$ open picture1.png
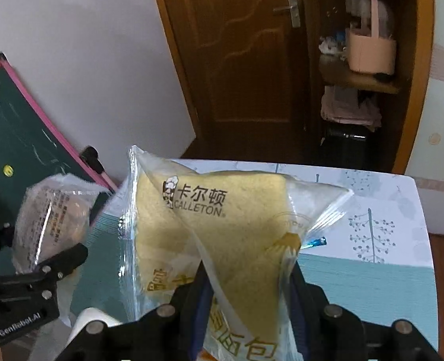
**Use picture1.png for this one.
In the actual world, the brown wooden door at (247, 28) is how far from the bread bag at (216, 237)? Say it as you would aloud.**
one hundred thirty-eight centimetres

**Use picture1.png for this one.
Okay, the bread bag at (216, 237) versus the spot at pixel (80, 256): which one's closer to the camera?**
the bread bag at (216, 237)

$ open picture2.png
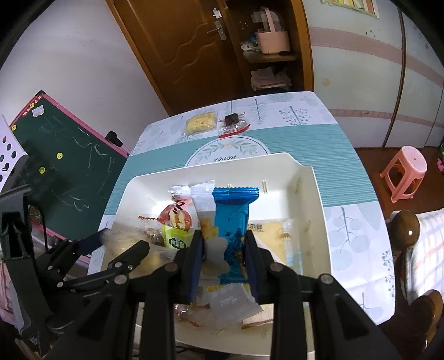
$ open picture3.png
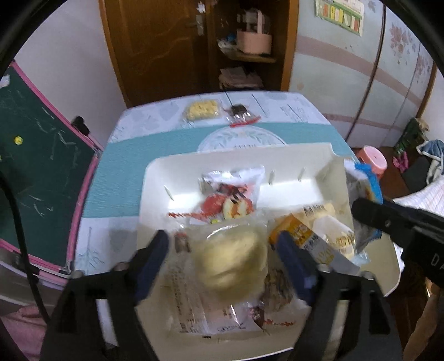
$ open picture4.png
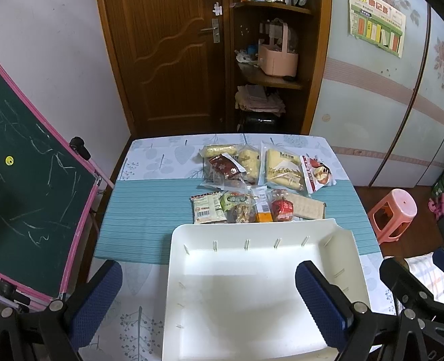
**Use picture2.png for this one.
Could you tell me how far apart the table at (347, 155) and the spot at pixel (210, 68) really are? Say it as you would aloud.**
one hundred forty-two centimetres

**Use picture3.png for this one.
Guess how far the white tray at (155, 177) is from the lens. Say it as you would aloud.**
twenty-three centimetres

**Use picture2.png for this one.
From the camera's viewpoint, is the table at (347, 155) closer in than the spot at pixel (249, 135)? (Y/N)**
Y

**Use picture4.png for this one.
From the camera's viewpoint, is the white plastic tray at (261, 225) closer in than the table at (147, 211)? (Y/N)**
Y

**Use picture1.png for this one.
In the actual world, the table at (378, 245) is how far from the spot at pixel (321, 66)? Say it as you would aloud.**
seventy-nine centimetres

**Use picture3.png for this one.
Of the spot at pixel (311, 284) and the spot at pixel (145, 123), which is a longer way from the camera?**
the spot at pixel (145, 123)

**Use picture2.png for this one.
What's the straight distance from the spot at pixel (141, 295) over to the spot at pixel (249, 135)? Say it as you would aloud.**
forty centimetres

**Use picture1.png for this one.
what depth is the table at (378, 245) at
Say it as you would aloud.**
thirty centimetres

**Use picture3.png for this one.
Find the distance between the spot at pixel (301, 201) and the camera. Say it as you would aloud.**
twenty-seven centimetres

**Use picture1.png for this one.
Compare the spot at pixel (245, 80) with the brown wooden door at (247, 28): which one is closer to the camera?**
the brown wooden door at (247, 28)

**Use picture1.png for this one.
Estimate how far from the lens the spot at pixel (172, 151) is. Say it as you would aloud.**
one hundred sixty centimetres

